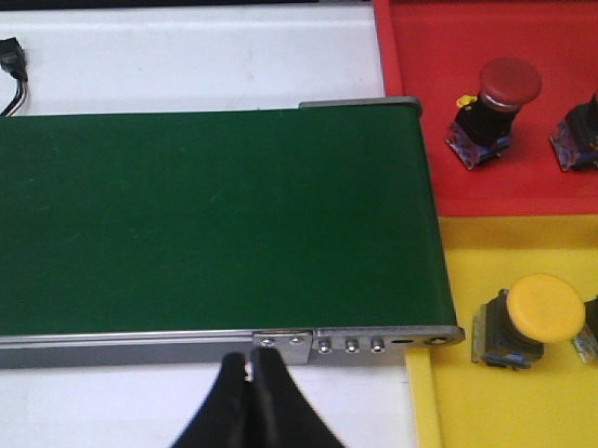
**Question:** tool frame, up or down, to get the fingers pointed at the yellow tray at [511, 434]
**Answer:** down

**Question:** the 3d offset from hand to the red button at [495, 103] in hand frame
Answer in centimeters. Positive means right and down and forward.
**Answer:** +15.4, -3.6, +25.8

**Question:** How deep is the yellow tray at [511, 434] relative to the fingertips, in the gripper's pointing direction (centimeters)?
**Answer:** 16.6

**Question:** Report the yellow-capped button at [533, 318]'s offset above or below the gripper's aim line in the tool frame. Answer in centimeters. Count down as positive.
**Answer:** +6.0

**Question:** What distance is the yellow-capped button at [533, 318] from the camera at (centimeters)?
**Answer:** 27.5

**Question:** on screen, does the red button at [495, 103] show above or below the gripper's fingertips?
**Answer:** above

